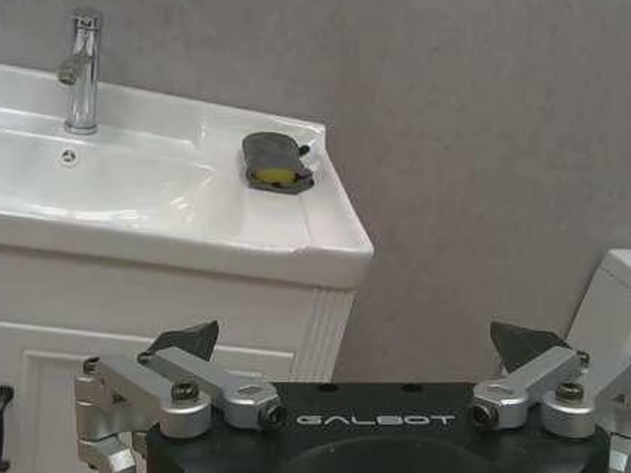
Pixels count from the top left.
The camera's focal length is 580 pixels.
What's the distance from my viewpoint to the spot at (x=44, y=295)? Answer in m. Answer in JSON.
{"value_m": 0.603}
From the camera, how far is the spot at (x=85, y=24)? Answer in m. Answer in JSON.
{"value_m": 0.821}
How far off is the spot at (x=417, y=31) from whoever took this picture? Answer in m. Answer in JSON.
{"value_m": 0.991}
